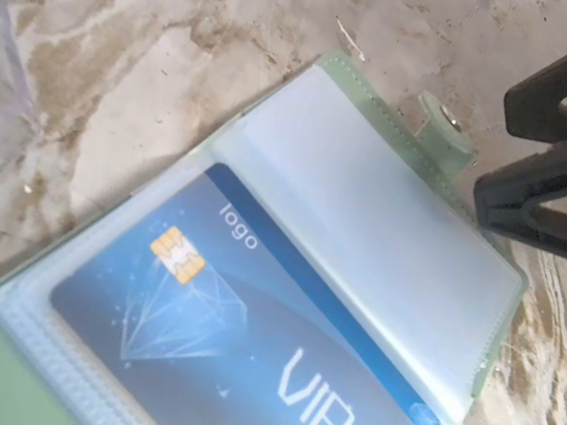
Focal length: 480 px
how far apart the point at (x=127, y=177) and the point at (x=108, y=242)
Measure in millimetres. ~28 mm
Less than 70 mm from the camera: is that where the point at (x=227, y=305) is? no
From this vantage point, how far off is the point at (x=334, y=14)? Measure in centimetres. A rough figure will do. ~21 cm
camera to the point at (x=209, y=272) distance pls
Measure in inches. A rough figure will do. ~4 in
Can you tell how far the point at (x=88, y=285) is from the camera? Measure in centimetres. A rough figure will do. ~9 cm
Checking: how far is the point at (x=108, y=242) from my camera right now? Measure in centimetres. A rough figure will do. ~10 cm
